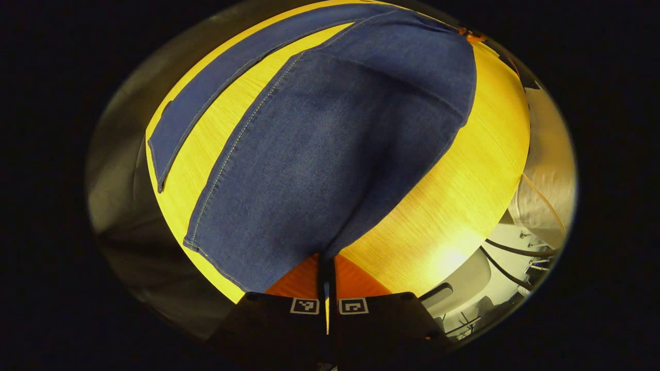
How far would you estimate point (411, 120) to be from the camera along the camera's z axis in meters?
0.110

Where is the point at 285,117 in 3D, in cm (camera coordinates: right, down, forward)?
(-3.9, -7.0, 12.7)

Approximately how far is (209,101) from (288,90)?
0.126 metres

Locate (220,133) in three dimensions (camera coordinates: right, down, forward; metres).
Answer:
(-0.118, -0.068, 0.141)

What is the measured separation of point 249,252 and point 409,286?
0.515ft

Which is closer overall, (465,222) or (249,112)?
(465,222)

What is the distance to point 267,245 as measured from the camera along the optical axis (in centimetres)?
13.4

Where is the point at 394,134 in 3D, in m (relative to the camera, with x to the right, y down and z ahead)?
(0.049, -0.048, 0.114)

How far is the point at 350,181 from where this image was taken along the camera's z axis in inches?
4.77

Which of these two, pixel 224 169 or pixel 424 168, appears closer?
pixel 424 168

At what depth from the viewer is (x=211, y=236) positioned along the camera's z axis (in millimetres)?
144

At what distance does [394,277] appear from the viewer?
0.118 m

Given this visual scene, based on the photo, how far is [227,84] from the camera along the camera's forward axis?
5.53 inches

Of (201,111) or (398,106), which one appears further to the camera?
(201,111)

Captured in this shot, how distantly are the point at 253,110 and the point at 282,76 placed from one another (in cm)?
5.0

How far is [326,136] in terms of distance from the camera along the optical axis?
0.399 ft

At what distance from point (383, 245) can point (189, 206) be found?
0.227 meters

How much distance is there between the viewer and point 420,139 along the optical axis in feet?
0.359

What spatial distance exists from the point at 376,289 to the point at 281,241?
8.9 centimetres

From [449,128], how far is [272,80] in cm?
17.6

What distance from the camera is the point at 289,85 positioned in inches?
4.92
